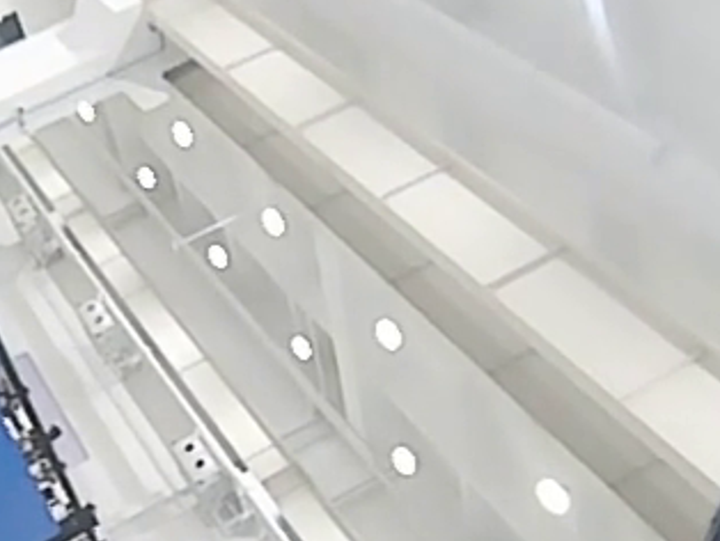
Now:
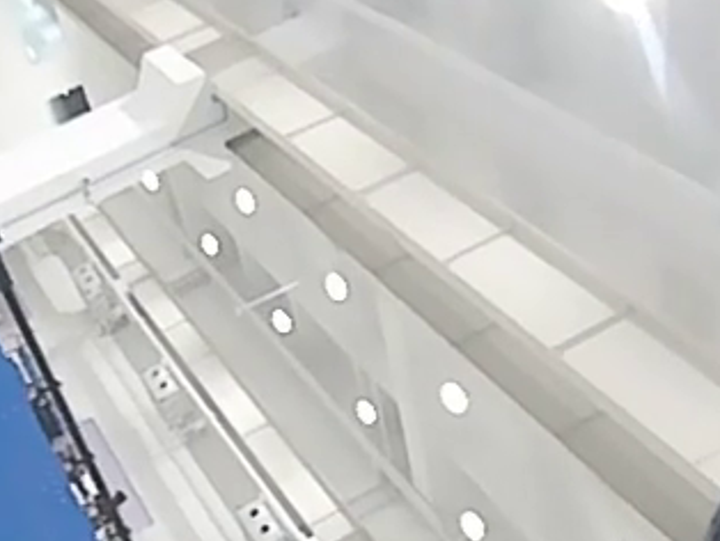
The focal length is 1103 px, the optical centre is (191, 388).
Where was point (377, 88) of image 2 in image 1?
[316, 21]
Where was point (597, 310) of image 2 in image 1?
[530, 248]
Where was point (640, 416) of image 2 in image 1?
[571, 354]
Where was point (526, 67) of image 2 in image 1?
[465, 3]
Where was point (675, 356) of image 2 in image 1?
[603, 295]
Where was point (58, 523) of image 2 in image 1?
out of view
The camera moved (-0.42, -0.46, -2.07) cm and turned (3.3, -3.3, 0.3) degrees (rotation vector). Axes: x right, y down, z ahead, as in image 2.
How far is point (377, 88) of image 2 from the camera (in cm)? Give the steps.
Same point in image 1: (316, 21)
Lens distortion: small
Corrected for the turn = (316, 21) rotated by (-3.3, 3.3, -0.3) degrees = (376, 87)
Parallax in x = 376 - 377 = -1 px, too small to triangulate
Estimated depth ≈ 782.0 cm
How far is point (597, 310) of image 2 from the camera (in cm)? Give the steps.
Same point in image 1: (530, 248)
Lens distortion: small
Corrected for the turn = (530, 248) rotated by (-3.3, 3.3, -0.3) degrees = (598, 308)
Parallax in y = 308 - 310 = -2 px, too small to triangulate
Estimated depth ≈ 680.1 cm
